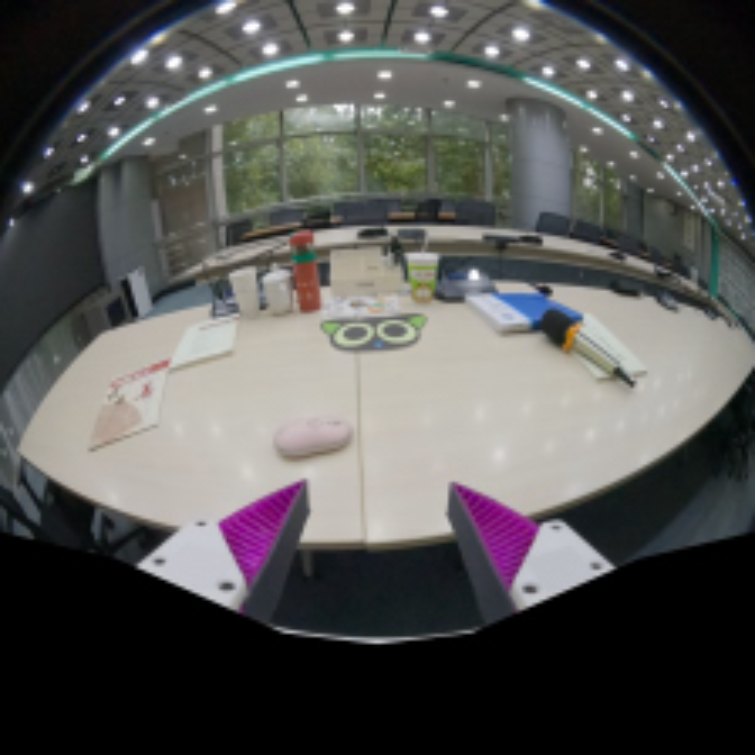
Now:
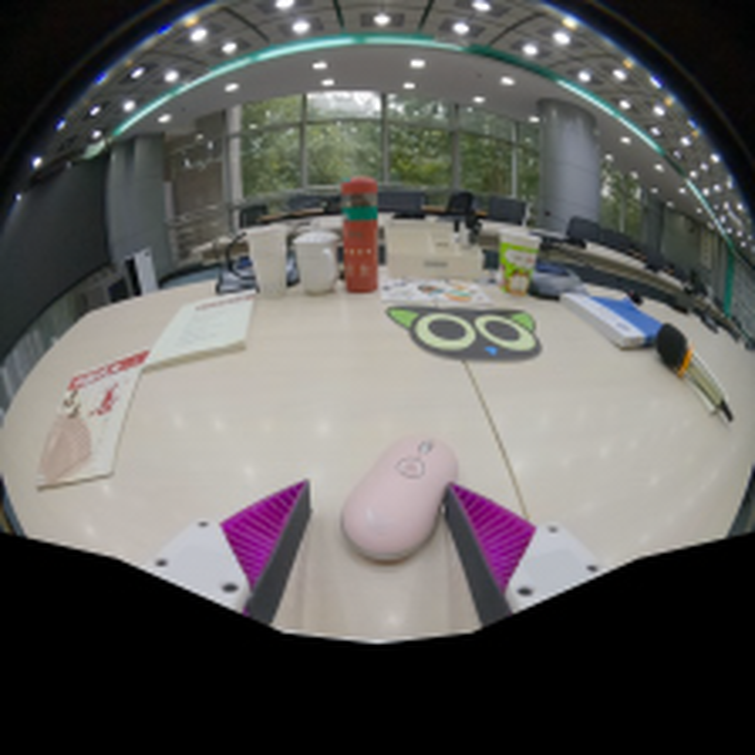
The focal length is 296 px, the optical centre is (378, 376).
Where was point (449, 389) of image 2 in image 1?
[341, 368]
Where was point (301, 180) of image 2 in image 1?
[282, 193]
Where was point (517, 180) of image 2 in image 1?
[493, 178]
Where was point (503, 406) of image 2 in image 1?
[370, 375]
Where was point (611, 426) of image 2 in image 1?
[448, 385]
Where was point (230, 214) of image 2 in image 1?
[217, 230]
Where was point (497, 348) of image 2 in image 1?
[382, 343]
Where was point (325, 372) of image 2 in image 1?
[276, 364]
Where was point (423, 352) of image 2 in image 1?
[334, 350]
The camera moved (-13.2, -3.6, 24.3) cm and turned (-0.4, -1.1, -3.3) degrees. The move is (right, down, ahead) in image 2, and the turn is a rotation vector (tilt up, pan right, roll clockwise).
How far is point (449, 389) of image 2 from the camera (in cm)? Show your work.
Match in image 1: (341, 368)
Lens distortion: small
Without the rotation = (341, 368) rotated by (0.4, 1.1, 3.3) degrees = (347, 364)
Shift in x = 347 − 449 = -102 px
Pixels from centre = 347 − 378 = -31 px
Depth = (focal length × move right − pixels from centre × move ahead) / shift = (296 × (-13.2) − (-31) × 24.3) / (-102) = (-3907.2 − (-753.3)) / (-102) = -3153.9 / (-102) = 30.9 cm
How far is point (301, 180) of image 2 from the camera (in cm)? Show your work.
Match in image 1: (282, 193)
Lens distortion: too large to triangulate
Estimated depth ≈ 413.3 cm
